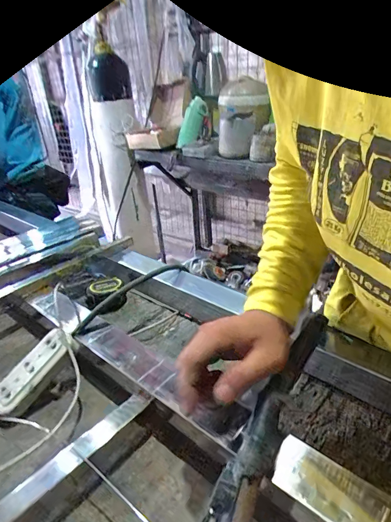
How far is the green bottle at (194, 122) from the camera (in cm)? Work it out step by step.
Edge pixels: (197, 95), (181, 148)
Real size ≈ 24.5 cm
Size in pixels = sqrt((197 - 181)^2 + (148 - 95)^2) = 55 px
Focal length ≈ 350 px
Depth = focal length * real size / size in pixels = 350 * 24.5 / 55 = 155.9 cm
